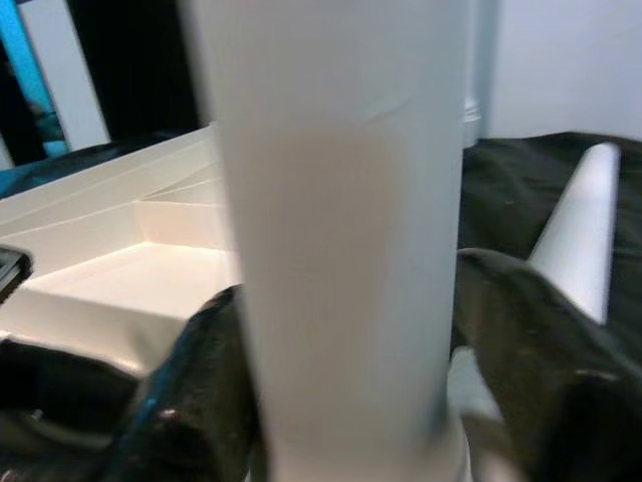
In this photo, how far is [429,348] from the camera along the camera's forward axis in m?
0.068

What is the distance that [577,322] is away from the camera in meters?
0.063

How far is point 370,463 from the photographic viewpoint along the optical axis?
7.2 cm

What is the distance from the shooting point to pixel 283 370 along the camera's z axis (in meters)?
0.067

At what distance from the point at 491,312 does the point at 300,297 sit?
0.033 metres

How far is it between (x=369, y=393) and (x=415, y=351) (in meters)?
0.010

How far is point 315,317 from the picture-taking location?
6.2cm

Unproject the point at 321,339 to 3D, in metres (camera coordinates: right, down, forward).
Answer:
(0.000, 0.016, 0.063)

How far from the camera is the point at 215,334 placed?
65 mm

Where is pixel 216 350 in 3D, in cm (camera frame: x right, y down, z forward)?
(-1.6, 1.8, 6.3)

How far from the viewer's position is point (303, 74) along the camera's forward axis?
5.5 cm

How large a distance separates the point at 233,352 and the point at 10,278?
0.346ft

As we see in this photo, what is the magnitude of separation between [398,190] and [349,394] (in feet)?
0.112

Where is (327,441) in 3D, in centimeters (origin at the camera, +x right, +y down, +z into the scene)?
(0.1, 3.6, 7.0)

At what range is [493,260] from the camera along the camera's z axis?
7.7cm

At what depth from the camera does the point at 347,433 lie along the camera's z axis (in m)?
0.069

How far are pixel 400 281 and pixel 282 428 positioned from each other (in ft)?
0.112
